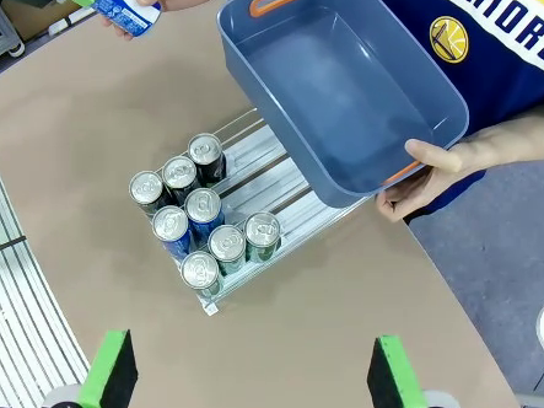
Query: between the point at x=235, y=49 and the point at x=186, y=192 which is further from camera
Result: the point at x=186, y=192
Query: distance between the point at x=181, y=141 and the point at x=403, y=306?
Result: 49.3 centimetres
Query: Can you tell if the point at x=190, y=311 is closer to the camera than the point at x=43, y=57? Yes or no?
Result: yes
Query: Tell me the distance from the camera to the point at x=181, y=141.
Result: 79.8 centimetres
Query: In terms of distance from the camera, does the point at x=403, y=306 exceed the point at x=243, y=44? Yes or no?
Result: yes
